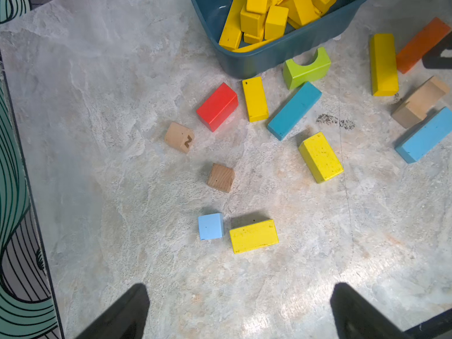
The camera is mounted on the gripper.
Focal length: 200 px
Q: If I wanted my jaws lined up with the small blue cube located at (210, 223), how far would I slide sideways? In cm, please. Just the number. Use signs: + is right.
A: -3.7
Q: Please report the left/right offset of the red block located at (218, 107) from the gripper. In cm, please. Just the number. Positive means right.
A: -3.0
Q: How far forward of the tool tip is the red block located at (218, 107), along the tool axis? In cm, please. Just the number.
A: 22.9
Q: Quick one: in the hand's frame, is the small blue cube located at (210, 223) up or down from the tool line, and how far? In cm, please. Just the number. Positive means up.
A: -7.7
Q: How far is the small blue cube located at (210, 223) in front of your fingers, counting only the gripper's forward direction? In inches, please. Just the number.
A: 5.5
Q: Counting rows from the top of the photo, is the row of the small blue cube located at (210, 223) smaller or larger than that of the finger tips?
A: smaller
